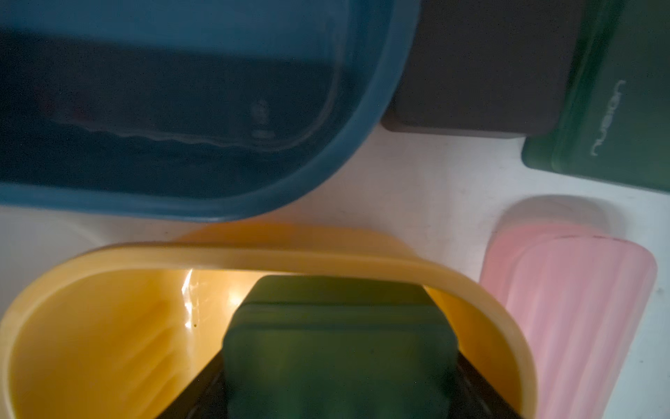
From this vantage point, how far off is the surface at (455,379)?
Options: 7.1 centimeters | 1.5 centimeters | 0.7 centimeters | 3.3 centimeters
7.1 centimeters
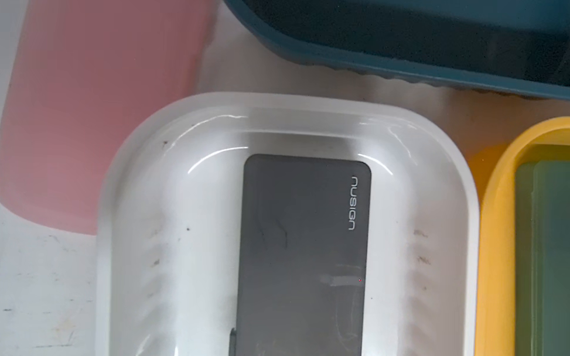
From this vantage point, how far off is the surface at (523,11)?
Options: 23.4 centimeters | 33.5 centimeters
23.4 centimeters
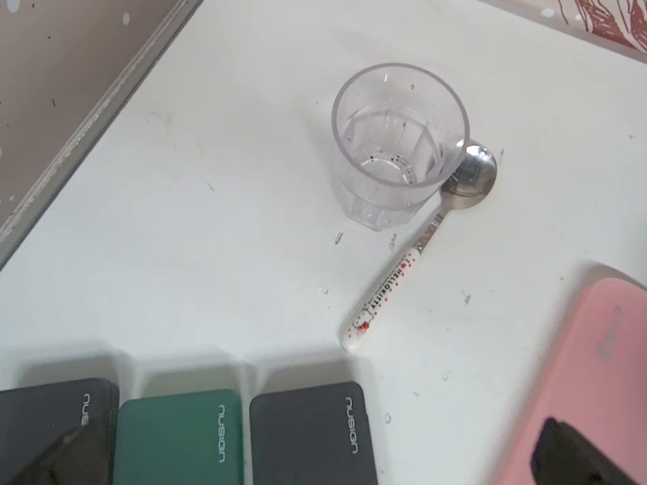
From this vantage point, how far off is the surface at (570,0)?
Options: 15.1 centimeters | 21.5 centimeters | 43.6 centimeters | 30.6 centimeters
43.6 centimeters
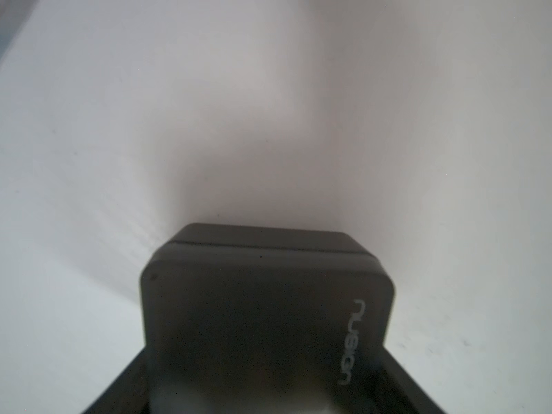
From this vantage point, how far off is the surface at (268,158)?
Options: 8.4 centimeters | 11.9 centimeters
8.4 centimeters
